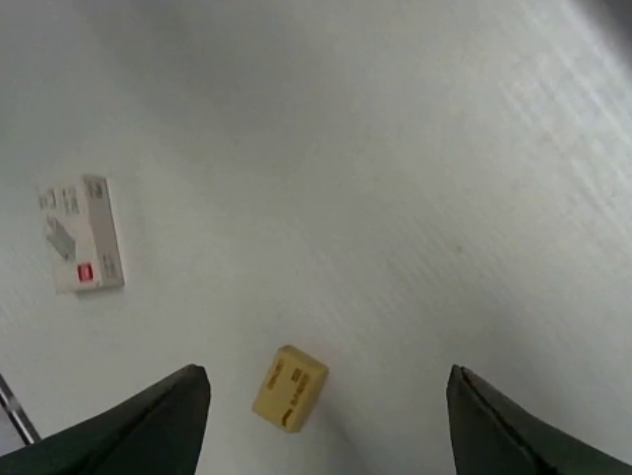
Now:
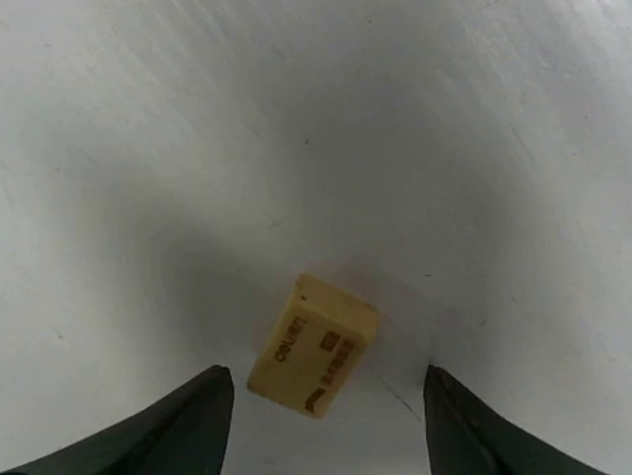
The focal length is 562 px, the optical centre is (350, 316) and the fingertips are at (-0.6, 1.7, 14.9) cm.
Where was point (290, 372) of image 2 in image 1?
[275, 397]
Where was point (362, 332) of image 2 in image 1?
[315, 371]
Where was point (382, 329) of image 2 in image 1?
[330, 379]
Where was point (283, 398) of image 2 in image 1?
[270, 416]
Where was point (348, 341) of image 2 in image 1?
[306, 374]
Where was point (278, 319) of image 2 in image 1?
[272, 361]
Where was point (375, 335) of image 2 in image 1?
[324, 377]
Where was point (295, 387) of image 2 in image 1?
[276, 407]
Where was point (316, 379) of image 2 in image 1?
[288, 402]
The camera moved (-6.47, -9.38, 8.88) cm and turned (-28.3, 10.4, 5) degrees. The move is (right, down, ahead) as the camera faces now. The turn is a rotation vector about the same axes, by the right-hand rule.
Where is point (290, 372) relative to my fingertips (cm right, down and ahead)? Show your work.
In image 1: (275, 397)
Lens distortion: small
With the camera's turn undone = (275, 397) rotated by (28.3, -10.4, -5) degrees = (154, 119)
Disparity in y = 119 - 372 = -253 px
Pixels from centre = 119 - 316 = -197 px
Depth = (focal length * move down - pixels from centre * move ahead) / disparity = (562 * (-9.38) - (-197) * 8.88) / (-253) = (-5271.56 - (-1749.36)) / (-253) = -3522.2 / (-253) = 13.9 cm
Right of the camera = (x - centre x) * depth / focal length = (290 - 350) * 13.9 / 562 = -1.5 cm
Down from the camera = (y - centre y) * depth / focal length = (372 - 316) * 13.9 / 562 = 1.4 cm
From the fingertips = (right, down, depth) - fingertips = (-1.5, 1.4, 13.9) - (-0.6, 1.7, 14.9) = (-0.9, -0.3, -1.0) cm
Would closing now pinch that exact spot? yes
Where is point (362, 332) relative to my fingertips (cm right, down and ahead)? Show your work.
In image 1: (315, 371)
Lens distortion: small
With the camera's turn undone = (315, 371) rotated by (28.3, -10.4, -5) degrees = (193, 86)
Disparity in y = 86 - 332 = -246 px
Pixels from centre = 86 - 316 = -230 px
Depth = (focal length * move down - pixels from centre * move ahead) / disparity = (562 * (-9.38) - (-230) * 8.88) / (-246) = (-5271.56 - (-2042.4)) / (-246) = -3229.16 / (-246) = 13.1 cm
Right of the camera = (x - centre x) * depth / focal length = (362 - 350) * 13.1 / 562 = 0.3 cm
Down from the camera = (y - centre y) * depth / focal length = (332 - 316) * 13.1 / 562 = 0.4 cm
From the fingertips = (right, down, depth) - fingertips = (0.3, 0.4, 13.1) - (-0.6, 1.7, 14.9) = (0.9, -1.3, -1.8) cm
Would closing now pinch that exact spot? no
